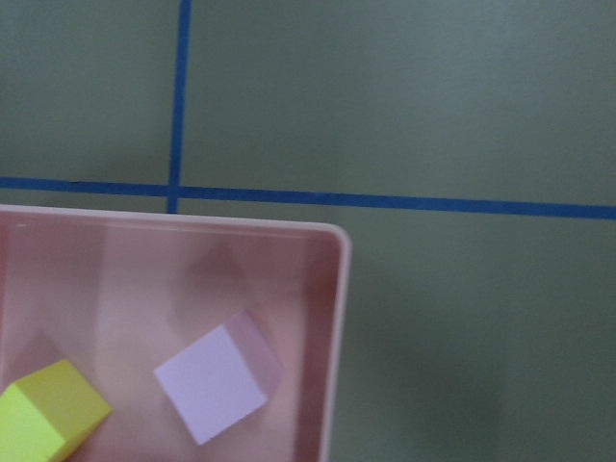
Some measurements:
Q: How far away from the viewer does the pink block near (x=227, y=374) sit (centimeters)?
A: Estimated at 31.2 centimeters.
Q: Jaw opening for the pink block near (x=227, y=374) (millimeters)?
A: Approximately 82 millimeters.
